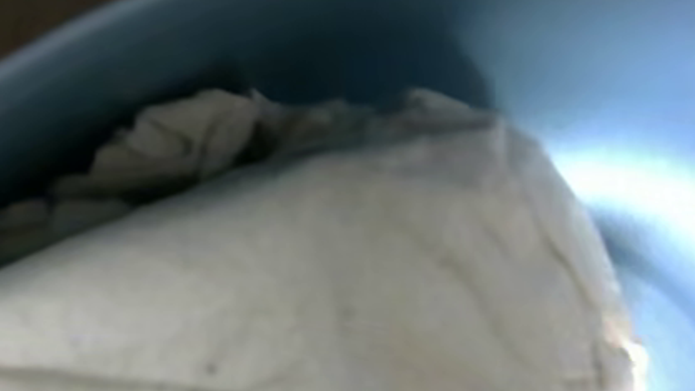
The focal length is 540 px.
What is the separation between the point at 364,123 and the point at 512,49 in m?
0.03

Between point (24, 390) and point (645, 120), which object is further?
point (645, 120)

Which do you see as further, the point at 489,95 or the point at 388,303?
the point at 489,95

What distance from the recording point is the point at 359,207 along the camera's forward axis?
6.3 centimetres

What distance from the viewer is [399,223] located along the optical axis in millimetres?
63

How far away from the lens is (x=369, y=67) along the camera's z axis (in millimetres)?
78

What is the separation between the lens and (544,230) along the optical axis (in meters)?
0.07

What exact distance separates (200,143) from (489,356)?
44 mm

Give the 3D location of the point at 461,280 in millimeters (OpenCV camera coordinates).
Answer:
(13, 10, 64)

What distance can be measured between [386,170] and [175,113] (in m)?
0.03

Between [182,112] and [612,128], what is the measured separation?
0.215ft

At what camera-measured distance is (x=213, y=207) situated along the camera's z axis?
0.06 meters

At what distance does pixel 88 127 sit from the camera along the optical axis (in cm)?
6.9

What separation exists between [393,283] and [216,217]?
21 millimetres

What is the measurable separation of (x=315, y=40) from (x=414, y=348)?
0.137 feet

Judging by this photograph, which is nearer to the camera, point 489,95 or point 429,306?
point 429,306

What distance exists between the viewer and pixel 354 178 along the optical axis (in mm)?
63

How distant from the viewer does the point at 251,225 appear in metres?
0.06

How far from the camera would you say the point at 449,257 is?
6.4 cm

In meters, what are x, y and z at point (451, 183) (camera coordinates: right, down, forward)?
(0.012, -0.001, 0.066)

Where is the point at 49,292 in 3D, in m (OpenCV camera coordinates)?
(-0.032, 0.010, 0.054)
